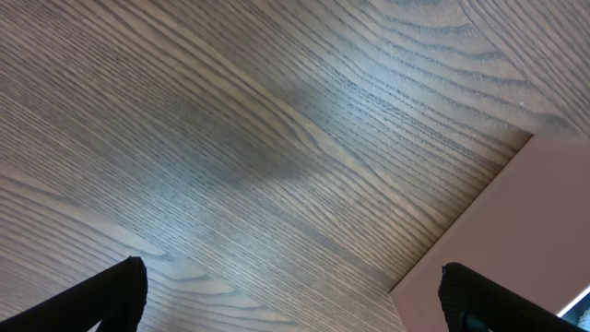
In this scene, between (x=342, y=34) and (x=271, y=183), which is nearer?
(x=342, y=34)

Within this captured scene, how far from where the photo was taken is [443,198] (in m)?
0.251

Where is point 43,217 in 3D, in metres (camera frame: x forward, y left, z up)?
(0.239, 0.203, -0.041)

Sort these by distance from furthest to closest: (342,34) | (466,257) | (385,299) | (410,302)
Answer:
(385,299) > (410,302) > (466,257) > (342,34)

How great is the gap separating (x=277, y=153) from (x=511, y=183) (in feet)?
0.601

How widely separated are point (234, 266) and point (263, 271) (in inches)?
1.00

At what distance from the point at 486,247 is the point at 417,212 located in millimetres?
55

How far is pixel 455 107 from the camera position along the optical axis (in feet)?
0.745

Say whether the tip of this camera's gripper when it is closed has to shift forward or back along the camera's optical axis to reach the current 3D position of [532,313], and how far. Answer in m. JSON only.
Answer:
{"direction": "back", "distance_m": 0.032}

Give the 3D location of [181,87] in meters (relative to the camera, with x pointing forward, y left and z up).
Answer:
(0.212, 0.082, 0.057)

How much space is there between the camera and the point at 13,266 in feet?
0.826

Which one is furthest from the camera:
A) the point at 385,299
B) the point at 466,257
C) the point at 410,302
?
the point at 385,299

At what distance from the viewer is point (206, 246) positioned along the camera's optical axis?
25.4 centimetres

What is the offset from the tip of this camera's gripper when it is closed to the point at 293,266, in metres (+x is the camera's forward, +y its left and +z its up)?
(0.170, 0.001, -0.054)

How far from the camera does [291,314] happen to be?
28.3cm

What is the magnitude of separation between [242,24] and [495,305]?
0.663 ft

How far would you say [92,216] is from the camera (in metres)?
0.240

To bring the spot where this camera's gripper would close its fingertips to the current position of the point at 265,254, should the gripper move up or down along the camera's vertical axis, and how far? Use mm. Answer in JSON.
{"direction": "down", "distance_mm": 42}

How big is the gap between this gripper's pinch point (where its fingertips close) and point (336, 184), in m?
0.152

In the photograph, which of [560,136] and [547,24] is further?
[560,136]

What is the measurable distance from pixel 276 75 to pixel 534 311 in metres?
0.189

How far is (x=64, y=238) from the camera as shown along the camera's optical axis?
245mm

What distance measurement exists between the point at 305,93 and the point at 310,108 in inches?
0.44

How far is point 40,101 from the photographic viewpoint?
0.211m

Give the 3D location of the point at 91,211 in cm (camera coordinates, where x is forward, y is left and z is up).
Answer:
(23.9, 16.5, -3.6)

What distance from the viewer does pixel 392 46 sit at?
0.691 feet

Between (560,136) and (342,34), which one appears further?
(560,136)
